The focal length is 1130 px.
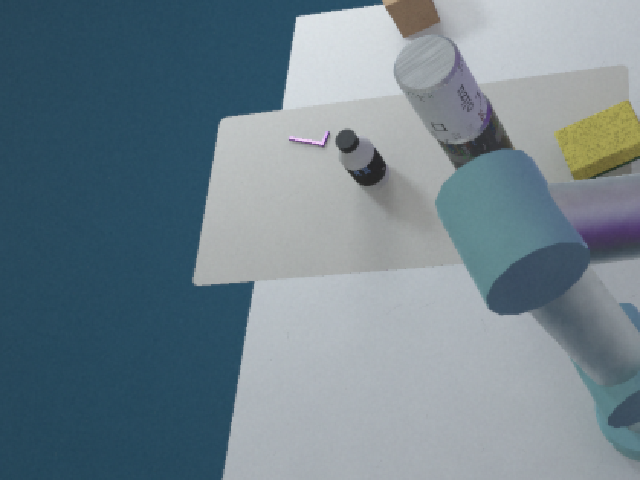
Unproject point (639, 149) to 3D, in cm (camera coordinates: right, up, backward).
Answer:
(40.6, 11.5, -140.3)

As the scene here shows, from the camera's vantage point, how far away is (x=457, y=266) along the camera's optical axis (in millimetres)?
1466

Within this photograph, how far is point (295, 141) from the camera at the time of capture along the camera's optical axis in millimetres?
1659

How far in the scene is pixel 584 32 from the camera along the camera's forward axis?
5.050 feet

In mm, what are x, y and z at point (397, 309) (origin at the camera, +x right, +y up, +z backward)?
(102, -91, -1476)

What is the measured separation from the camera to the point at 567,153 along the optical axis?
1428mm

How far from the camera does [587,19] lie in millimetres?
1547

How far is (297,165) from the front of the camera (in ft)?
5.390

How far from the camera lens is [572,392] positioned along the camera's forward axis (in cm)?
133.3

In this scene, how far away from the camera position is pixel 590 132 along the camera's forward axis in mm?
1427

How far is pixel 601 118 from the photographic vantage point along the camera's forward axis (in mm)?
1429
